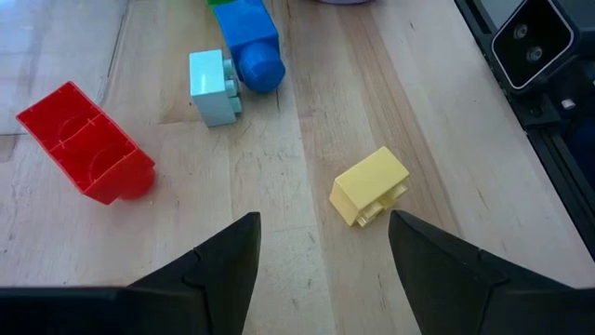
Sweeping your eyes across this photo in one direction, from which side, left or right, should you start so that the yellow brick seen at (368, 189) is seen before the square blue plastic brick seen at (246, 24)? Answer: right
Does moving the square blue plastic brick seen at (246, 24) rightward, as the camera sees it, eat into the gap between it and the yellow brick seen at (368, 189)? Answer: yes
